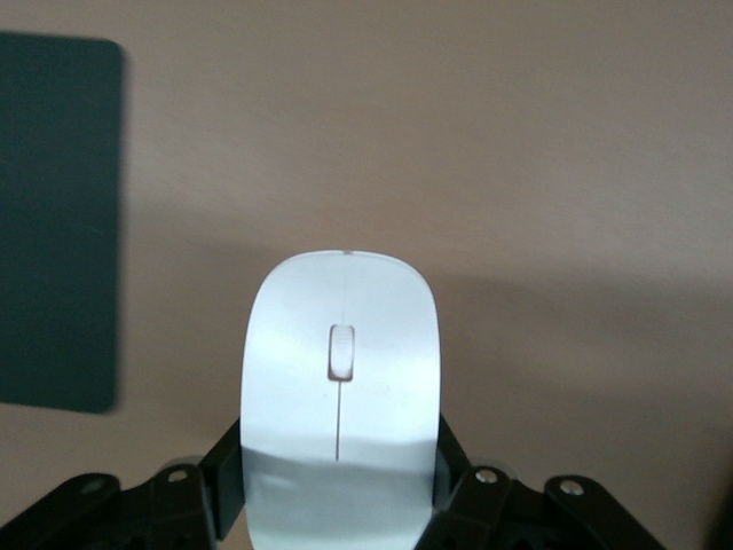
Locate a white mouse with one point.
340,401
In this image, is pixel 152,53 over 400 mm away from the camera?
No
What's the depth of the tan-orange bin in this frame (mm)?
This image doesn't seem to have a tan-orange bin in it.
